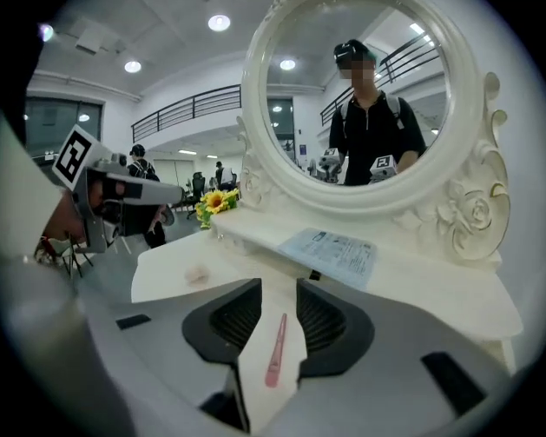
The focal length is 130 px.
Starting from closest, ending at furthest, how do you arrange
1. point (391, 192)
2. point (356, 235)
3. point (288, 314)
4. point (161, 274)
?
point (391, 192) → point (288, 314) → point (356, 235) → point (161, 274)

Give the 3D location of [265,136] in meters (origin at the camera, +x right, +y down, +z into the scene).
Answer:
(-0.023, -0.223, 0.325)

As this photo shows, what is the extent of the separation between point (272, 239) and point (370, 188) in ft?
0.66

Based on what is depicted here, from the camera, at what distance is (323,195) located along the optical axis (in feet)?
0.81

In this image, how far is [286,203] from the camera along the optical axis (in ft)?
1.11

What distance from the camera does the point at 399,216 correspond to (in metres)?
0.17

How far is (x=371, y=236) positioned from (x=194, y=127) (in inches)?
185.99

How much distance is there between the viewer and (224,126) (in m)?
3.18

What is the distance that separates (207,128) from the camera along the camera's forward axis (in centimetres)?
316.6

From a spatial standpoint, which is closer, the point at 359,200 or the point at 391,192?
the point at 391,192

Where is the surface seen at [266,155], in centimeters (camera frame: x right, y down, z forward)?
(-1.6, -16.3, 31.8)

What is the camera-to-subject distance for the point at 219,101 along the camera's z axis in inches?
115.43

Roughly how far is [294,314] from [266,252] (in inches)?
7.77

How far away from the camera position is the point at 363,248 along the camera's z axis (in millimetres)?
189

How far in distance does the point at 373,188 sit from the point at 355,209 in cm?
4.9

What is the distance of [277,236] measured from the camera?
10.62 inches

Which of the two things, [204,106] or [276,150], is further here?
[204,106]

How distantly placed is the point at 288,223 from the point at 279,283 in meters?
0.15

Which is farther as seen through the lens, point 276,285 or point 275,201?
point 275,201

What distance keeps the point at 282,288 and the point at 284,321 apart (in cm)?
7.1

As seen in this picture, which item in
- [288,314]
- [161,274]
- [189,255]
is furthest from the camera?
[189,255]

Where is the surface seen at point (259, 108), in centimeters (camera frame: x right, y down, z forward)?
(-4.1, -32.5, 31.9)

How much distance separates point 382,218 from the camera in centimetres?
18.6
